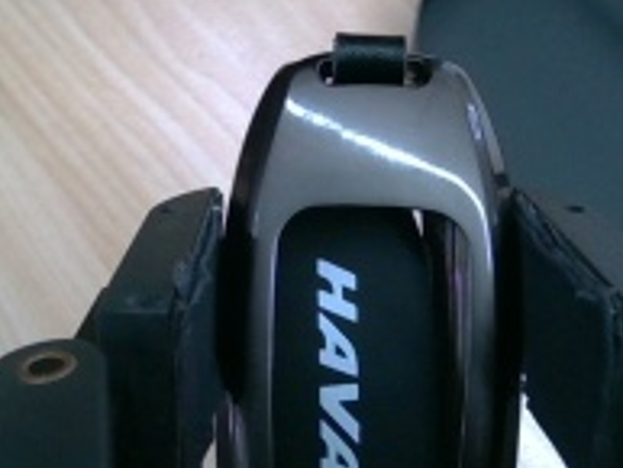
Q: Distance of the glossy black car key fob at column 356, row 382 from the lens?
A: 8.8 cm.
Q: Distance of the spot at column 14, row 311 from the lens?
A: 24.7 cm.
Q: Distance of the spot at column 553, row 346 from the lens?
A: 8.3 cm.
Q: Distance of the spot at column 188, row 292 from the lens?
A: 7.7 cm.
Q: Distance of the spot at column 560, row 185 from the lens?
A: 25.6 cm.
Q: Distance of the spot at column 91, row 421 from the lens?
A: 6.0 cm.
